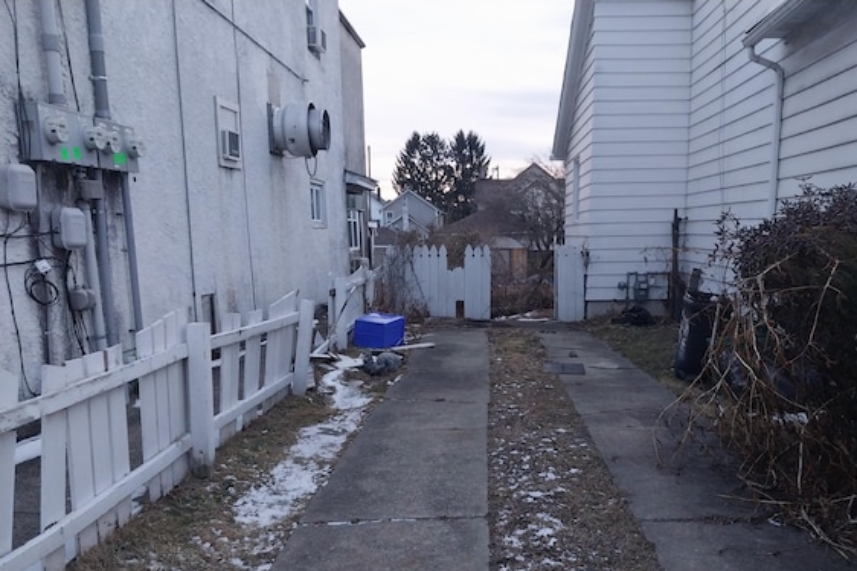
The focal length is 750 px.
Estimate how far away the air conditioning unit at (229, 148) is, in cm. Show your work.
Edges: (230, 130), (230, 161)
Physical span ≈ 37.4 cm
Span in pixels = 161 − 130 = 31 px
Distance from the camera = focal length × physical span / span in pixels = 750 × 37.4 / 31 = 904.8 cm
